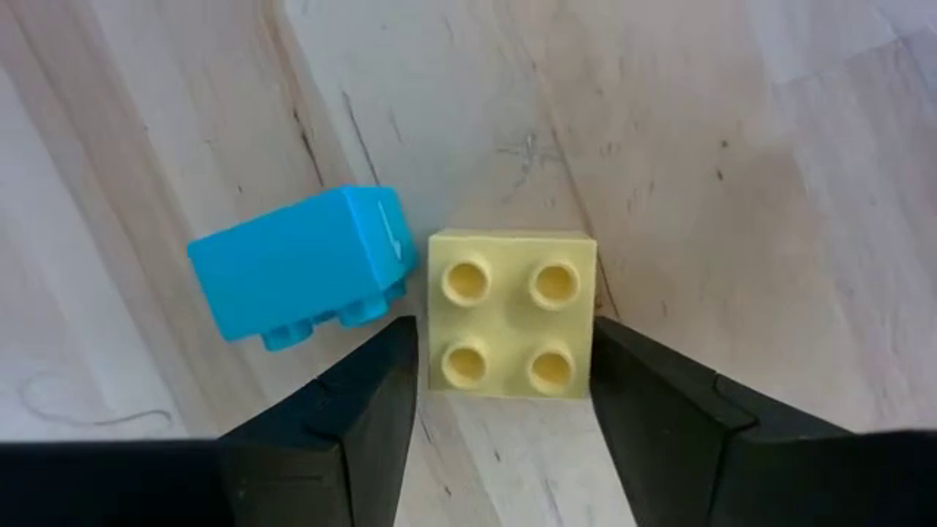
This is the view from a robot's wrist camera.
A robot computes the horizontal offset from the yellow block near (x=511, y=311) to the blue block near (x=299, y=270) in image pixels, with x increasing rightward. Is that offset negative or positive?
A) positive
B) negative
B) negative
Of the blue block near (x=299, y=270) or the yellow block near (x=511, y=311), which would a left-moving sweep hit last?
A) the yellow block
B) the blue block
B) the blue block
